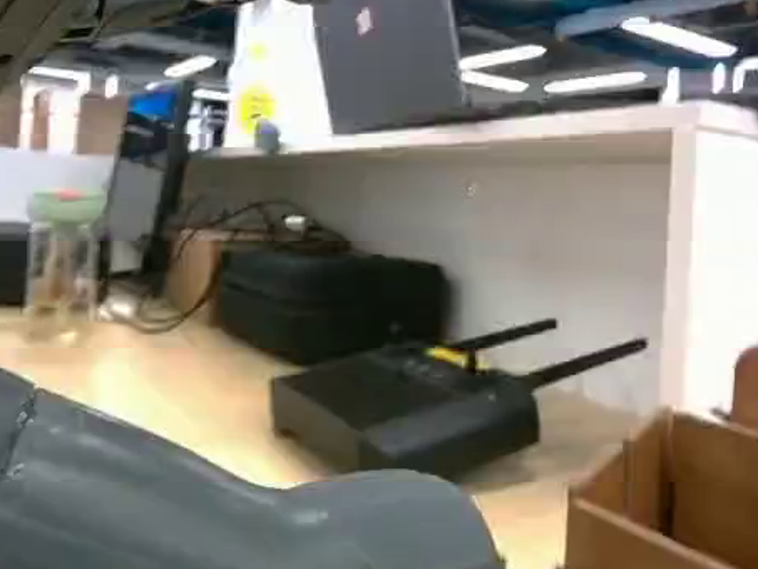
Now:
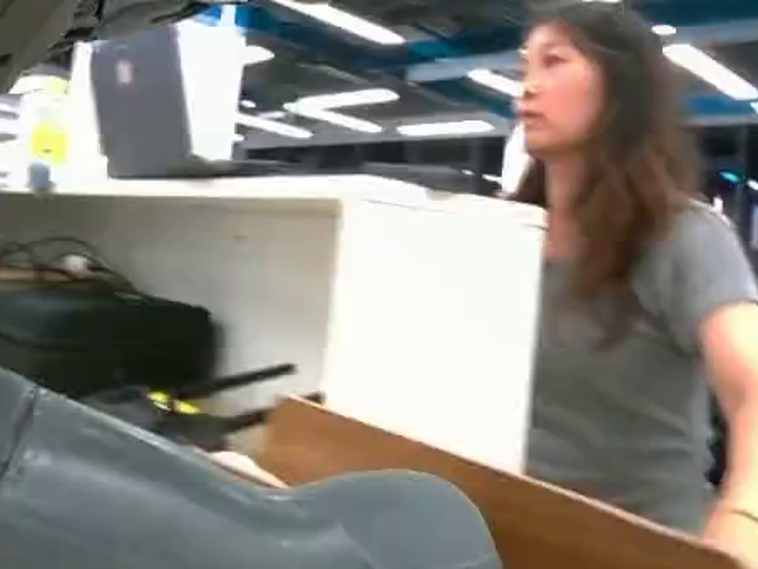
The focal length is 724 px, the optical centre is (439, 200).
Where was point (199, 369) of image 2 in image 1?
[440, 328]
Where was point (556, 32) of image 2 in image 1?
out of view
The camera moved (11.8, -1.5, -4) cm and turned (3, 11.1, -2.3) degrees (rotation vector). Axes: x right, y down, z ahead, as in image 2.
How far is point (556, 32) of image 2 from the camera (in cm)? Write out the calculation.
In image 1: out of view, so can't triangulate
Depth by eye ≈ 91.1 cm
